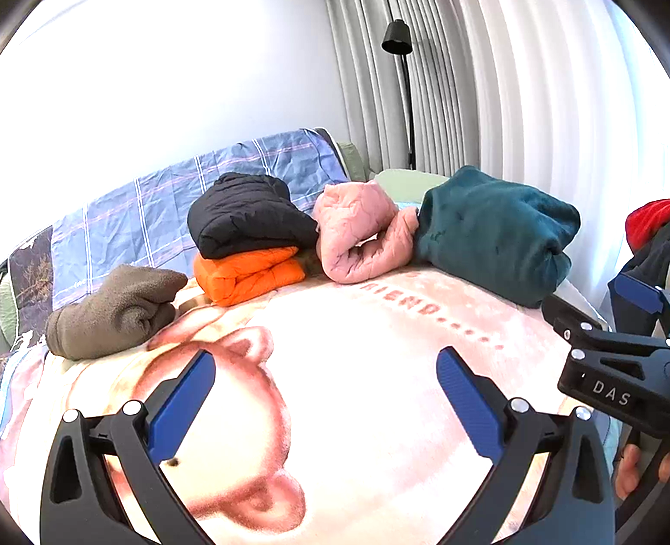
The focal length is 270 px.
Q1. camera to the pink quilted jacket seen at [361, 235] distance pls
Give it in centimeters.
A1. Approximately 50.0 cm.

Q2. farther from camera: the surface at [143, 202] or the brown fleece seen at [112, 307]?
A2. The surface at [143, 202] sits farther back.

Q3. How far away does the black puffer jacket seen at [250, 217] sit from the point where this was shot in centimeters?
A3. It's 46.4 cm away.

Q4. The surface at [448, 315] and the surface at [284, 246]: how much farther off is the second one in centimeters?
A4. The gap is 18.9 cm.

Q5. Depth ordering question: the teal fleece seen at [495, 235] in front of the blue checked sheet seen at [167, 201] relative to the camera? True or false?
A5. true

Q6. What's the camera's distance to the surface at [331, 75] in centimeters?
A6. About 133.0 cm.

